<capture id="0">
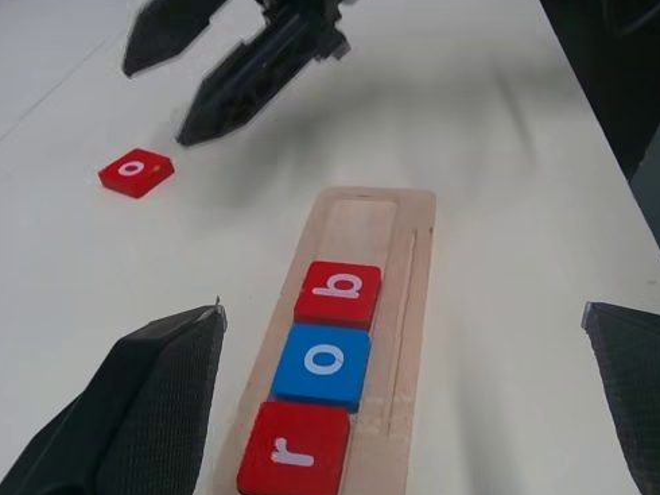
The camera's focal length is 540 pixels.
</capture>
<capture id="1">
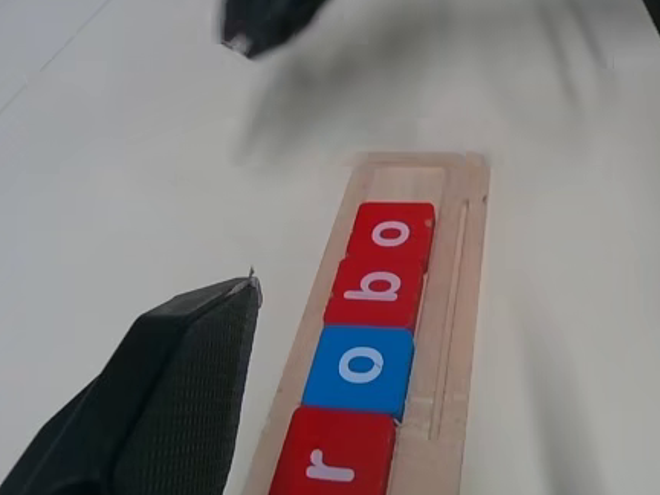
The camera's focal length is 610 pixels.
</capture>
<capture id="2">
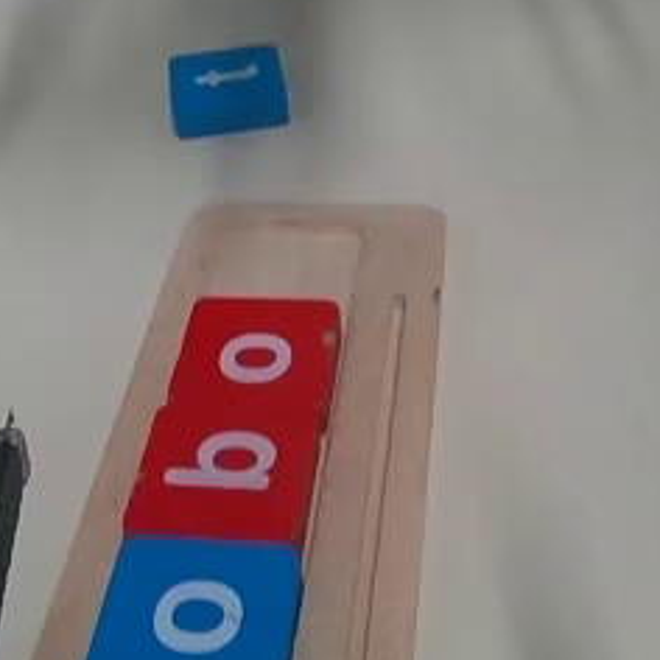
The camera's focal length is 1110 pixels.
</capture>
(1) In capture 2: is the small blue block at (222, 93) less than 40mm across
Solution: yes
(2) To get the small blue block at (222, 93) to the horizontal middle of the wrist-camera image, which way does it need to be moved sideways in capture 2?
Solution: right
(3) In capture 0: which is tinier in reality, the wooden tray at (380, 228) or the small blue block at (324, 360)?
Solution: the small blue block
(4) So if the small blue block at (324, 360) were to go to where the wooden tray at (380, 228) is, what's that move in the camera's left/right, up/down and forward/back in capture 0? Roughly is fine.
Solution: right by 22mm; up by 52mm; forward by 62mm
